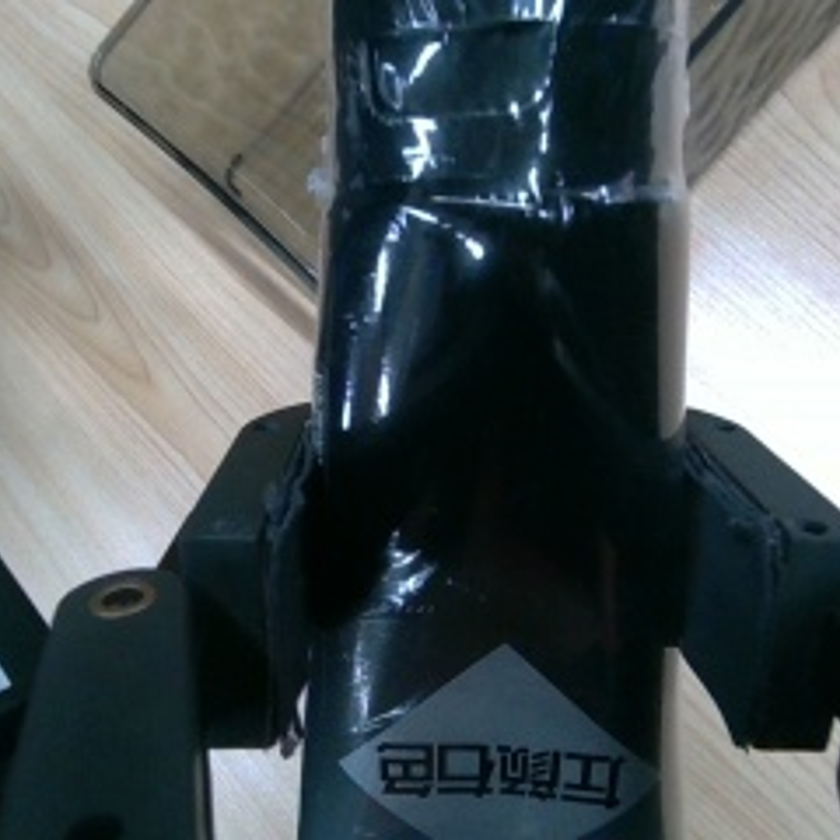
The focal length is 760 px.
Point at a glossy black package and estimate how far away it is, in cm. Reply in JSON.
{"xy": [498, 568], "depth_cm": 7.7}
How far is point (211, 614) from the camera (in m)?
0.071
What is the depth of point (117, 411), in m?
0.309
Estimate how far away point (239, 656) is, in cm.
7.3
